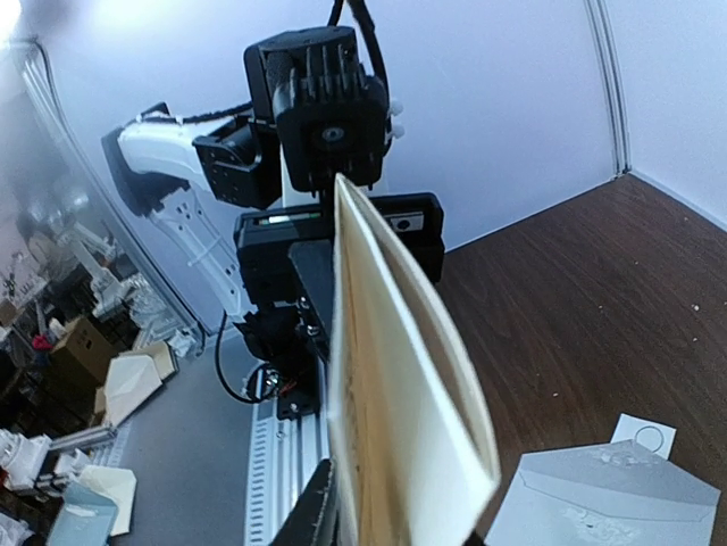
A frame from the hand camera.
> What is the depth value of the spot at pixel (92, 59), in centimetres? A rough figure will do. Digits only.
48
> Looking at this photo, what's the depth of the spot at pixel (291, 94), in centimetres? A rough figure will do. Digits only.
11
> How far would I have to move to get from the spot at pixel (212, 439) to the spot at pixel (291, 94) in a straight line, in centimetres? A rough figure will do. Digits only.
60
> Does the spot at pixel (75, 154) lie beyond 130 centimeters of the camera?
no
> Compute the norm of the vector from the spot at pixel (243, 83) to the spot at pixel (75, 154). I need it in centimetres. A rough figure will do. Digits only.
35
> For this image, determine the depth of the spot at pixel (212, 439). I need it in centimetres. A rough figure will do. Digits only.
55
